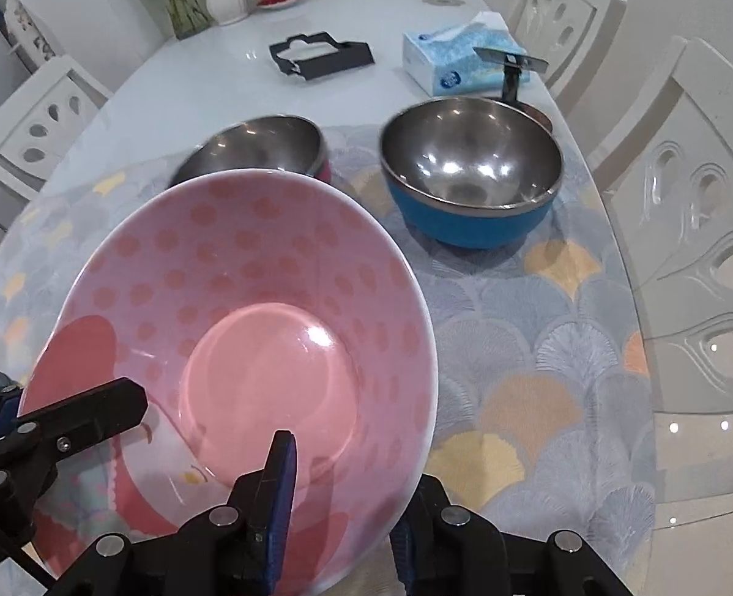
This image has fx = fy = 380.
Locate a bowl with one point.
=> (x=253, y=282)
